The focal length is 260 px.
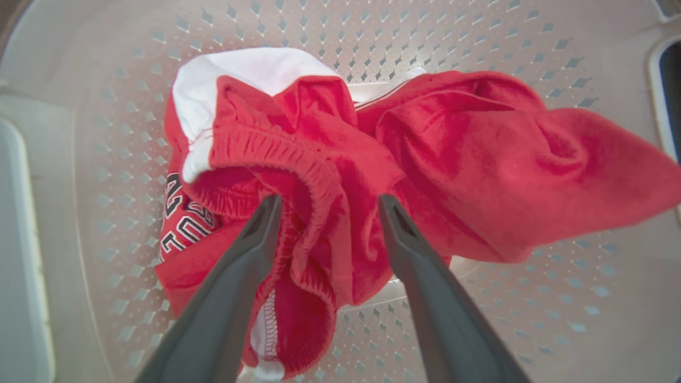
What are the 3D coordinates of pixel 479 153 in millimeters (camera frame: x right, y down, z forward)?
(60, -13, 111)

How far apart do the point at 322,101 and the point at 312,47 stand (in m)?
0.040

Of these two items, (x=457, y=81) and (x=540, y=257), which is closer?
(x=457, y=81)

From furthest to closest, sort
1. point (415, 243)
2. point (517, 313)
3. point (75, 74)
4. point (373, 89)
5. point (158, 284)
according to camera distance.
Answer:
1. point (373, 89)
2. point (517, 313)
3. point (158, 284)
4. point (75, 74)
5. point (415, 243)

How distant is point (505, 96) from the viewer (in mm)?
120

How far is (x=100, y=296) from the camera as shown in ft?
0.362

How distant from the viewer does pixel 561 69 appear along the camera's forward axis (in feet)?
0.501

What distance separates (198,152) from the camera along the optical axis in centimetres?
10.4

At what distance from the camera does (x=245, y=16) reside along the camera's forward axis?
0.430 feet

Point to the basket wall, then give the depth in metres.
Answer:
[373,32], 0.164 metres

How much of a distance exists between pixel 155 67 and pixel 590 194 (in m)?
0.202

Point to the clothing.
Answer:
(319, 176)

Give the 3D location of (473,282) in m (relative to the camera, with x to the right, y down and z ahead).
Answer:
(0.107, 0.079, 0.205)

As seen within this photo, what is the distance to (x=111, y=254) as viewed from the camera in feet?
0.395

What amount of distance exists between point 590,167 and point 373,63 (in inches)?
5.95

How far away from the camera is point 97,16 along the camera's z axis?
0.097m

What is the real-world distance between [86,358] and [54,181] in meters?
0.073

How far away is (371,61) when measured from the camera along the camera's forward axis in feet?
0.634

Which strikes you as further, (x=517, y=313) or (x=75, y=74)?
(x=517, y=313)
